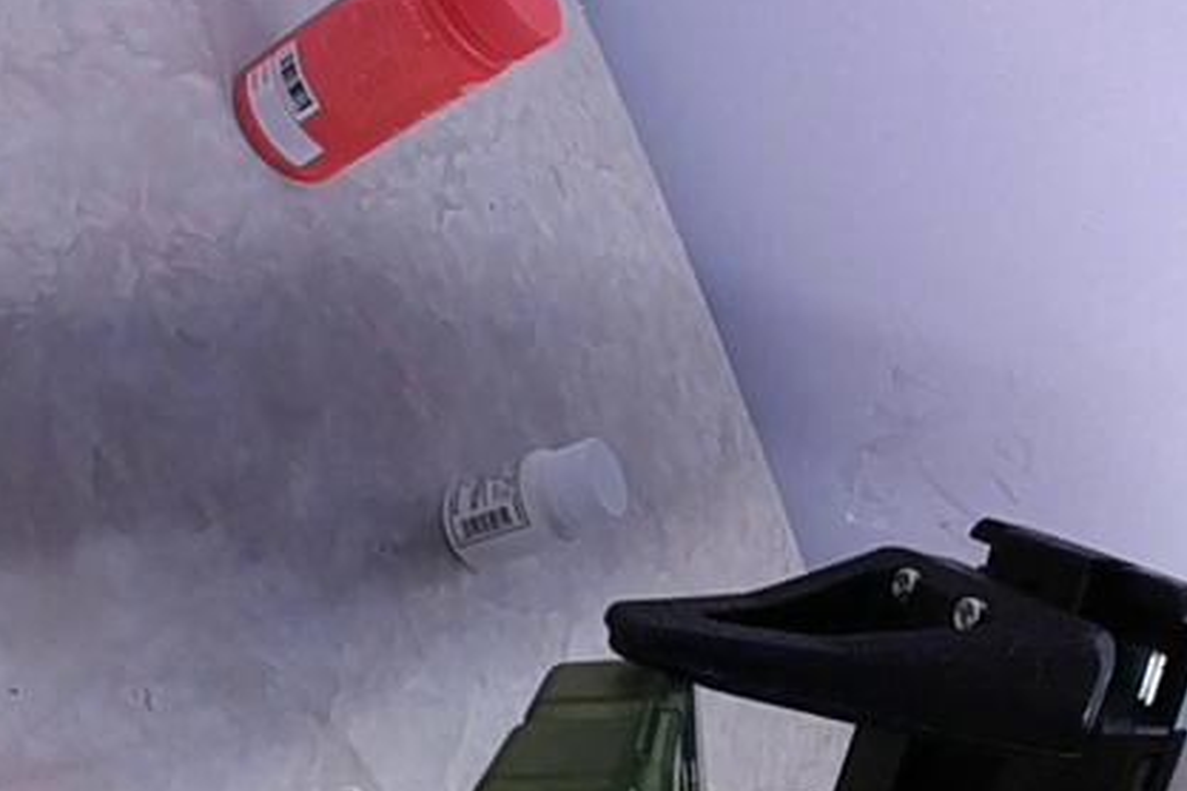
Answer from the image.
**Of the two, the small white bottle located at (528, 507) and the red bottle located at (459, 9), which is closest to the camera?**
The red bottle.

